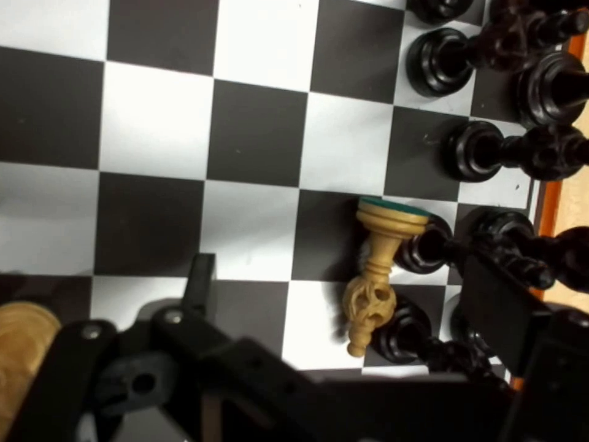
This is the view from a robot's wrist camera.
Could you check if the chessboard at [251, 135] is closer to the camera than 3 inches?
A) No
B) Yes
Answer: A
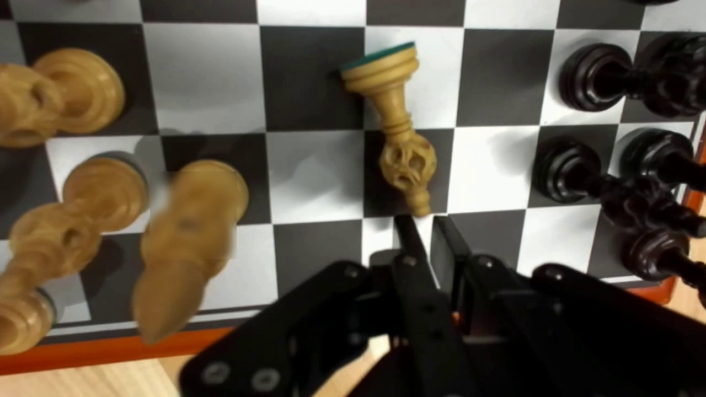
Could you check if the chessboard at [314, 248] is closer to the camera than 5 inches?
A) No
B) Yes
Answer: A
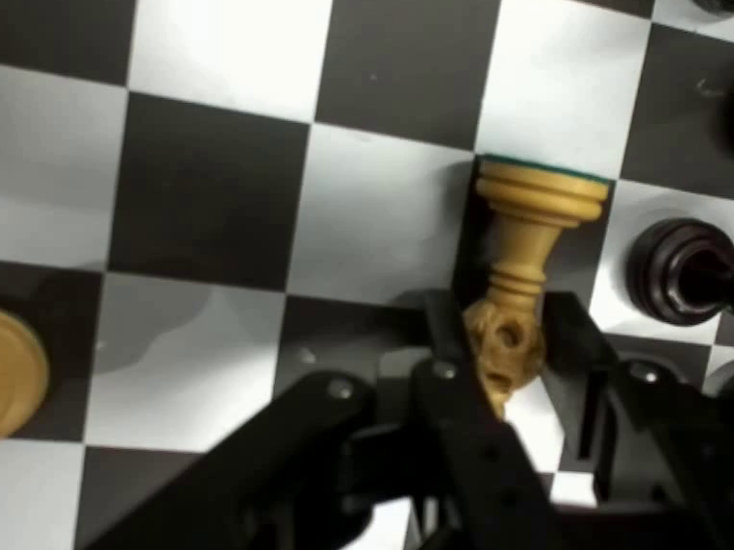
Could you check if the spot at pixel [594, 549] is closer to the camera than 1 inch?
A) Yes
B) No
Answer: B
